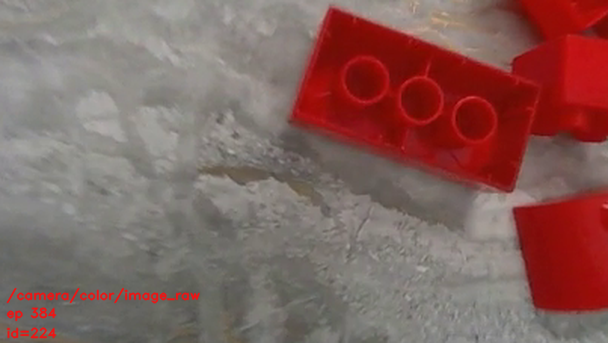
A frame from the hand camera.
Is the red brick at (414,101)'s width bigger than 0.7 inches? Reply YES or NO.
YES.

